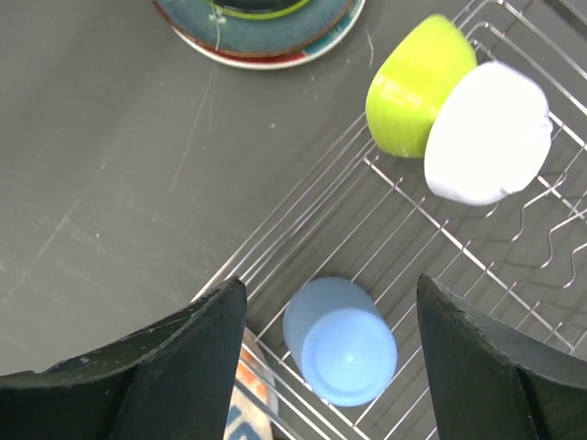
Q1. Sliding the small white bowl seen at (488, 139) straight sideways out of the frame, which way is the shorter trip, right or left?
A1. right

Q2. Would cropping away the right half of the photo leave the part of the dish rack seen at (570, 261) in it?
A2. no

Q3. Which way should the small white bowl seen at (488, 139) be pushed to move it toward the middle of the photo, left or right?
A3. left

